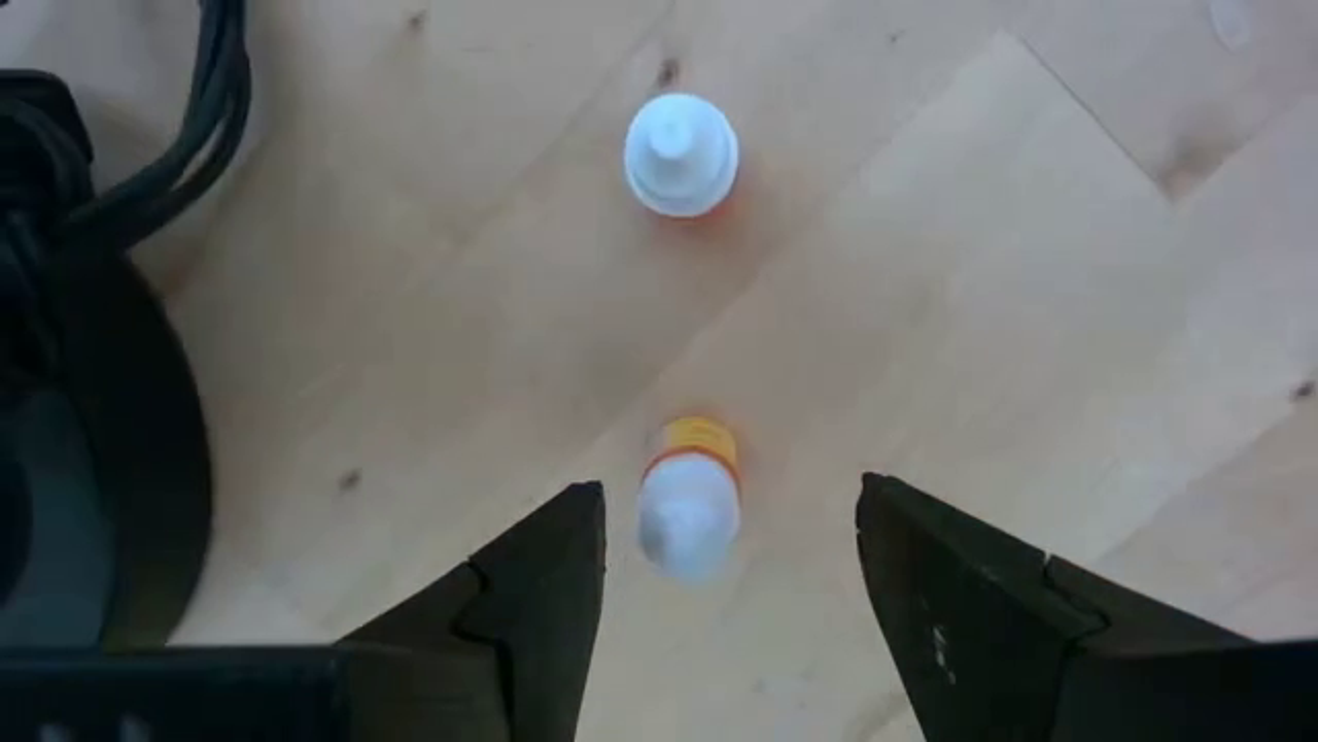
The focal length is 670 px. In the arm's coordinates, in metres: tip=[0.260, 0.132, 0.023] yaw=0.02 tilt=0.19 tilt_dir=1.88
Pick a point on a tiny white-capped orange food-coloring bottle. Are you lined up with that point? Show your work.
Tiny white-capped orange food-coloring bottle: at (690, 495)
Going straight down, the gripper lands at: (726, 494)
Error right in the image ≈ -0.006 m
Error up in the image ≈ 0.002 m
Image right, in the arm's axes = (cos(yaw), sin(yaw)) = (cos(0.02), sin(0.02)) = (1.000, 0.020)
Image up, in the arm's axes = (-sin(yaw), cos(yaw)) = (-0.020, 1.000)
Move = error right · image right + error up · image up = -0.006 · (1.000, 0.020) + 0.002 · (-0.020, 1.000) = (-0.006, 0.002) m
Target = tip + move = (0.260, 0.132) + (-0.006, 0.002) = (0.254, 0.134) m
Distance to move = √((-0.006)² + 0.002²) = 0.006 m
Lined up (within 0.02 m)? 0.006 < 0.02, so yes
